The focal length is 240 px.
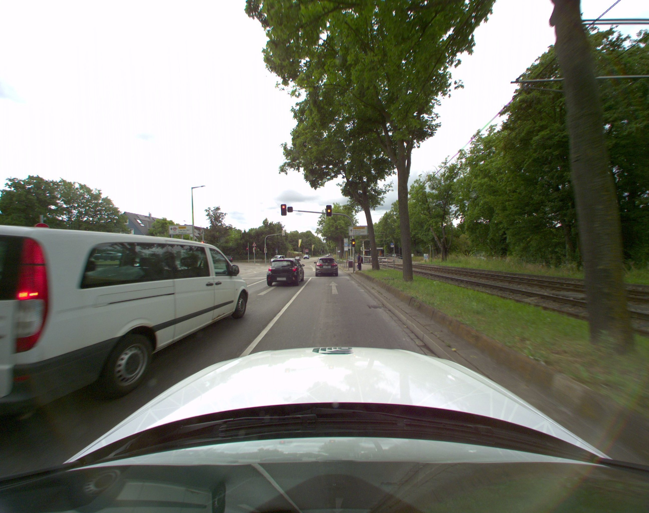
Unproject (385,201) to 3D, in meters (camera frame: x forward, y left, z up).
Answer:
(21.38, -4.96, 4.65)

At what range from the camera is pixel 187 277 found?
12.9 ft

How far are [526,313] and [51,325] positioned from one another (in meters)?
6.89

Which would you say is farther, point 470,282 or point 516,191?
point 516,191

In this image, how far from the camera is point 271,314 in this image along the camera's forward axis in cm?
653

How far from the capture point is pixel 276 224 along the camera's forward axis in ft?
227

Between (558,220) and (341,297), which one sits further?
(558,220)

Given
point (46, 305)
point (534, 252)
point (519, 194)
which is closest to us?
point (46, 305)

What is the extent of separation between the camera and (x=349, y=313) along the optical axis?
6.45 meters

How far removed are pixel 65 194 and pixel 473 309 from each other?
50.6m

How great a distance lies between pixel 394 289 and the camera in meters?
8.27

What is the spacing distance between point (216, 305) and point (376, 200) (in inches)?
591

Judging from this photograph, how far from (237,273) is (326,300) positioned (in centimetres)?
353

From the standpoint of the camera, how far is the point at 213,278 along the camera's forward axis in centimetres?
476

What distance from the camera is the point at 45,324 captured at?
2007mm

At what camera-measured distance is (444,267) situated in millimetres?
25725

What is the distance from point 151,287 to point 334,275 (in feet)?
52.8

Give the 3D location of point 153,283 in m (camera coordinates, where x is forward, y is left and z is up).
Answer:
(3.16, 2.29, -0.36)

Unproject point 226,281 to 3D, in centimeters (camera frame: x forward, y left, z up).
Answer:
(536, 227, -57)

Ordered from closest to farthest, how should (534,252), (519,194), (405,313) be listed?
1. (405,313)
2. (519,194)
3. (534,252)

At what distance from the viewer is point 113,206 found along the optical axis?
132 feet

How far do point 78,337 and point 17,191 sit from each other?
4643cm

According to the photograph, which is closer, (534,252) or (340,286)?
(340,286)
